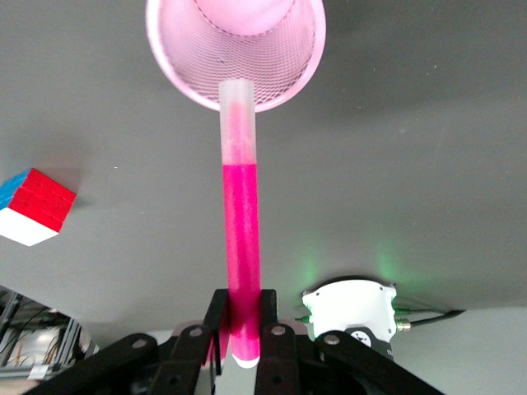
The coloured cube vs the pink marker, which is nearer the lens?

The pink marker is closest.

Judging from the image, how far is the coloured cube at (35,203) from the pink marker at (236,92)? I need it in cm. A rough figure will do.

roughly 34 cm

is the pink marker over 3 cm wide

no

Compute the real length of the pink marker. I need it in cm. A rough figure will do.

I make the pink marker about 13 cm.

